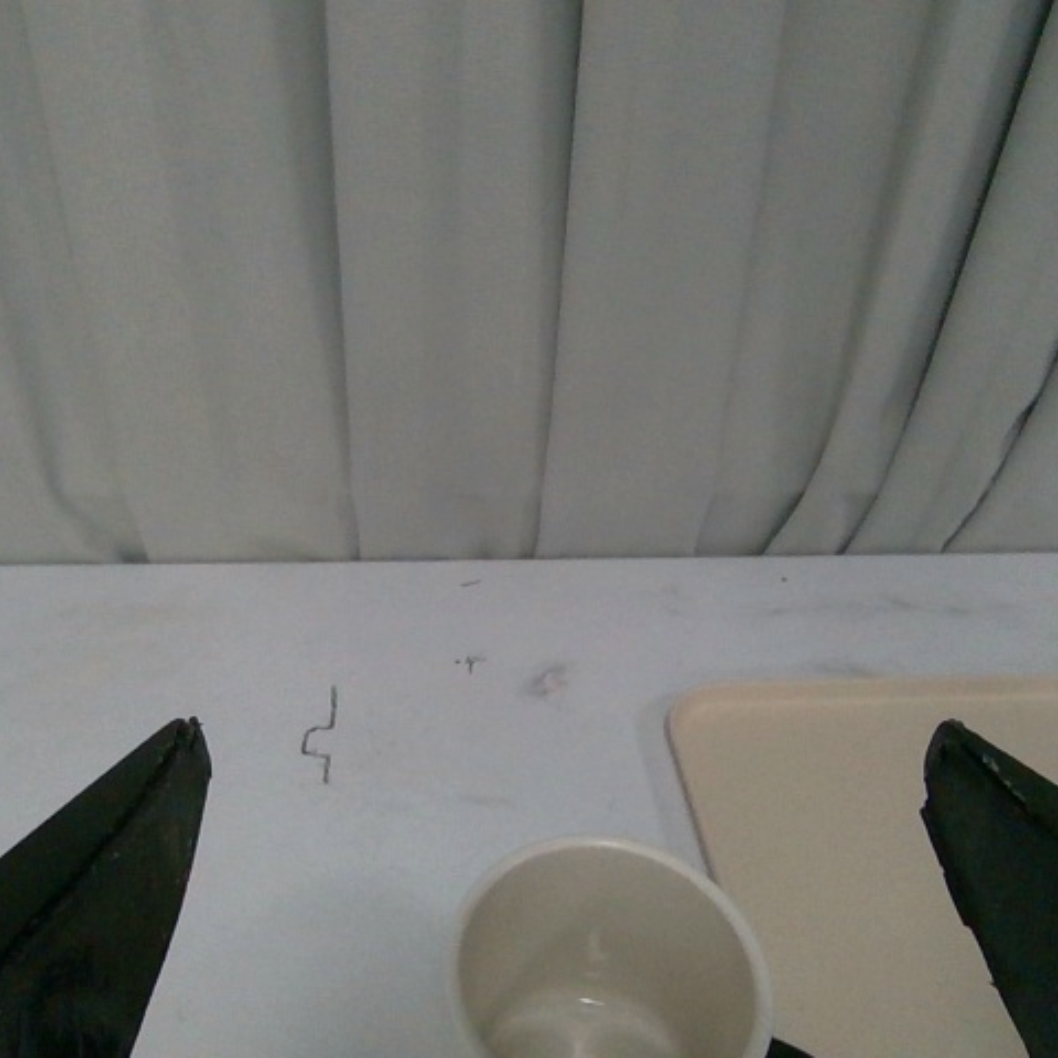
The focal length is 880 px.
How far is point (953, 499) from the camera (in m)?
0.585
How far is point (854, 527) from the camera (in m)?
0.607
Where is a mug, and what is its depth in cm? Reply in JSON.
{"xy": [607, 951], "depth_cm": 32.9}
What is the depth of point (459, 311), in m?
0.491
